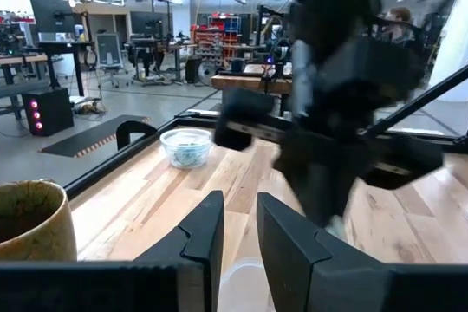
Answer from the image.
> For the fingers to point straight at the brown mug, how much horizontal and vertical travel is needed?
left 20 cm; down 9 cm
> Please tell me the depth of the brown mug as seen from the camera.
25 cm
